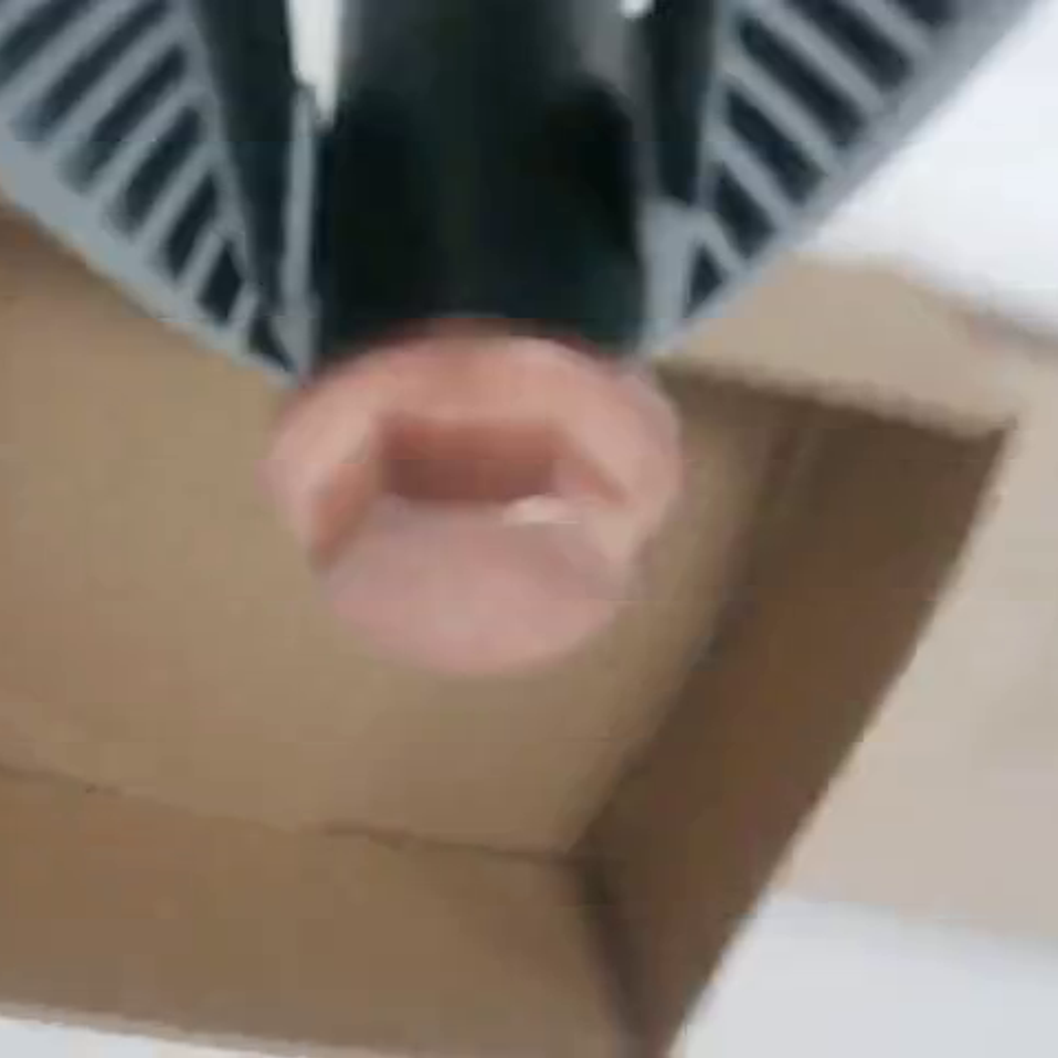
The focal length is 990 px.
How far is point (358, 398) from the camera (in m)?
0.103
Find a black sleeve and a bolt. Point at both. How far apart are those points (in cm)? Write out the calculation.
Black sleeve: at (482, 199), depth ≈ 10.9 cm
Bolt: at (469, 498), depth ≈ 10.2 cm
Difference across the image ≈ 3.3 cm
Depth difference = 10.9 − 10.2 = 0.7 cm
Total distance = √(difference across the image² + depth difference²) = √(3.3² + 0.7²) = 3.4 cm
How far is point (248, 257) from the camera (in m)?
0.118
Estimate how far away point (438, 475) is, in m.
0.103
